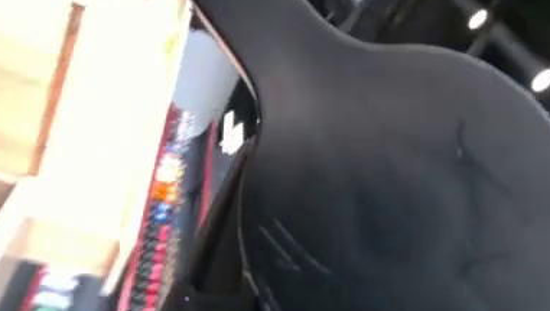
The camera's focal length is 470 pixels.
| pixel (10, 113) z-depth | 74.4 cm. |
| depth to pixel (54, 128) | 75.9 cm. |
| closer: pixel (117, 207) or pixel (71, 48) | Pixel (71, 48). |
| depth reading for pixel (16, 35) | 67.6 cm. |
